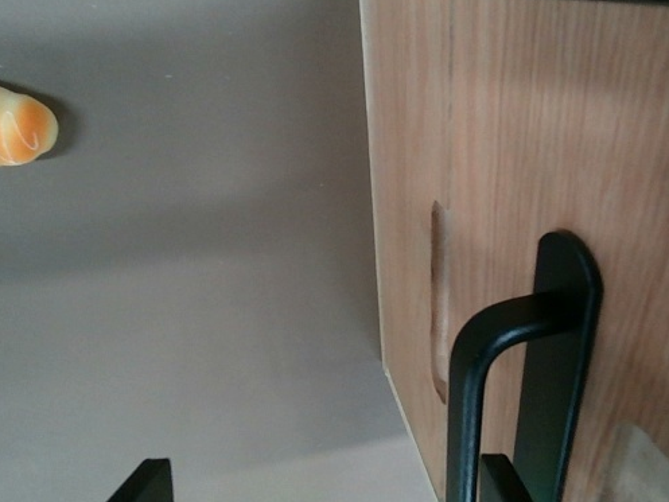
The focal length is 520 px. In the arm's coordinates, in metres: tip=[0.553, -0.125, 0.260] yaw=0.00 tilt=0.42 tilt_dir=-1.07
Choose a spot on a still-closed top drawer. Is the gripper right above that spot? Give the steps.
Still-closed top drawer: pixel (574, 185)
Going straight down, the gripper lands at: (267, 170)
Offset right in the picture ~ 0.073 m
Offset up in the picture ~ 0.077 m, after correcting for the viewing angle (in raw pixels, the point is below the landing spot)
Picture right, in the arm's axes = (cos(yaw), sin(yaw)) = (cos(0.00), sin(0.00)) = (1.000, 0.000)
Picture up, in the arm's axes = (-sin(yaw), cos(yaw)) = (0.000, 1.000)
Move = offset right * picture right + offset up * picture up = 0.073 * (1.000, 0.000) + 0.077 * (0.000, 1.000) = (0.073, 0.077) m
New position = tip + move = (0.553, -0.125) + (0.073, 0.077) = (0.626, -0.048) m
Distance to move = sqrt(0.073**2 + 0.077**2) = 0.106 m
Lined up (within 0.02 m)? 0.106 >= 0.02, so no
